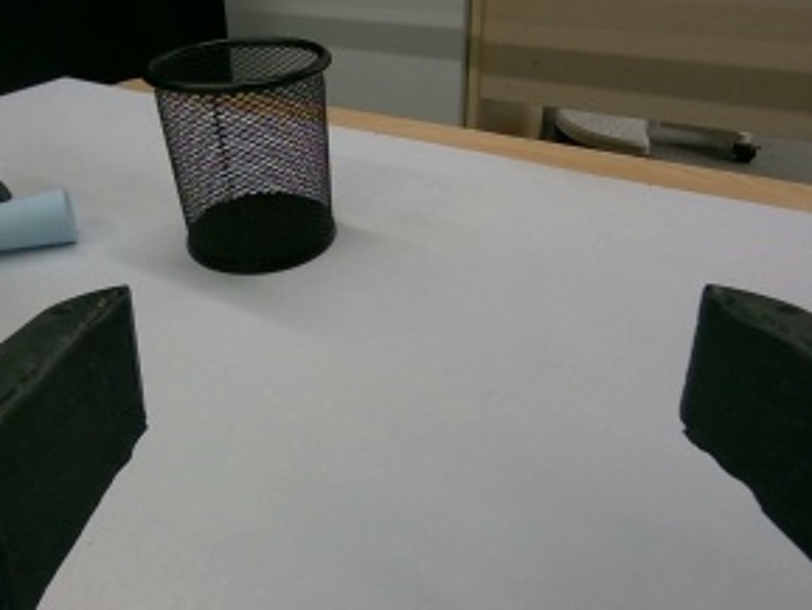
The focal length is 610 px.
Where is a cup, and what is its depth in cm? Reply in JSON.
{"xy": [237, 85], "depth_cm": 26.3}
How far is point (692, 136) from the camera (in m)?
1.899
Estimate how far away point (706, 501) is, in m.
0.190
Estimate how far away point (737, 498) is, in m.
0.190
